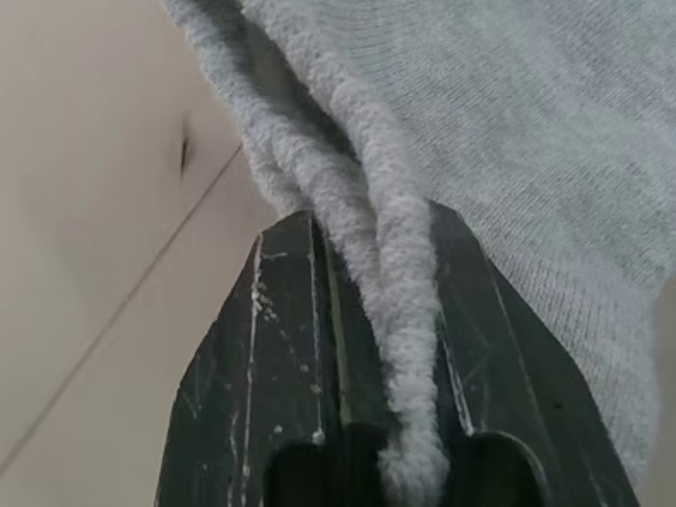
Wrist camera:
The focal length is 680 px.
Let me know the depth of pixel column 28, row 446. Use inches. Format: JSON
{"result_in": 7.7}
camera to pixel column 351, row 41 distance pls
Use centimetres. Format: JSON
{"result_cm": 10.0}
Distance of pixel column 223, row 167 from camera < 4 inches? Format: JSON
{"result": false}
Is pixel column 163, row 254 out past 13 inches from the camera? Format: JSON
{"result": false}
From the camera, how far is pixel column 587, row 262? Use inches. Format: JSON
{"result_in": 4.1}
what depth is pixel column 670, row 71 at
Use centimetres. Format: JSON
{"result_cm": 11.7}
